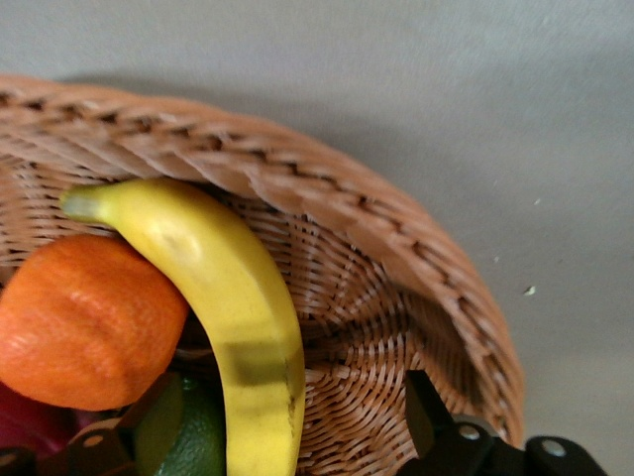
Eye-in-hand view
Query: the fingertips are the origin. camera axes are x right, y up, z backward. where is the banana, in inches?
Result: [-1.3, 2.2, 0.7]
